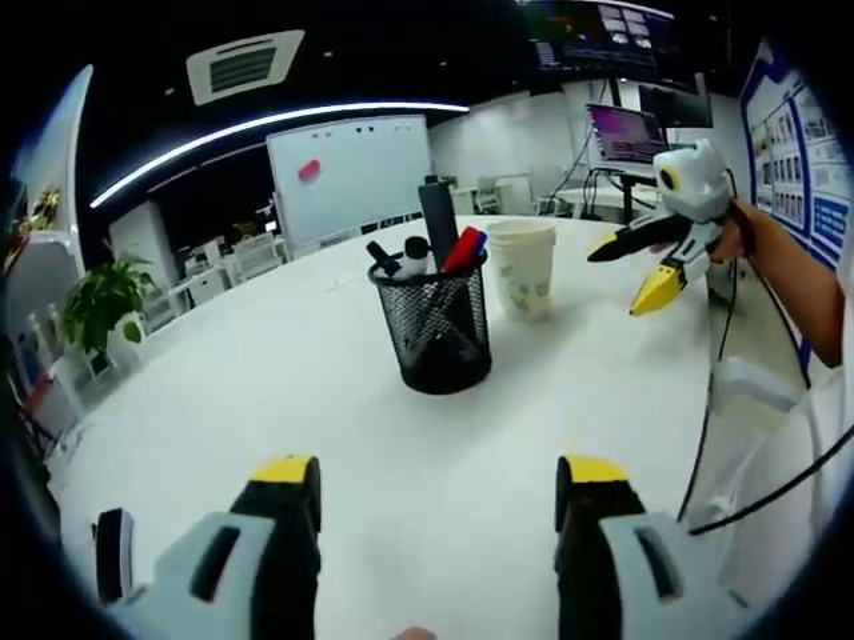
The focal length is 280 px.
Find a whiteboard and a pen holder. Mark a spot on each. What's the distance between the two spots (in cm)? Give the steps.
Whiteboard: pixel (375, 159), depth: about 126.1 cm
Pen holder: pixel (434, 312), depth: about 18.9 cm
Gap across the image: about 91.3 cm
Depth gap = 126.1 - 18.9 = 107.2 cm
Total distance = sqrt(gap across the image^2 + depth gap^2) = sqrt(91.3^2 + 107.2^2) = 140.8 cm
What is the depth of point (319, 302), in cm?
48.0
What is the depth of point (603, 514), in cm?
6.0
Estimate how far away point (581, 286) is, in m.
0.34
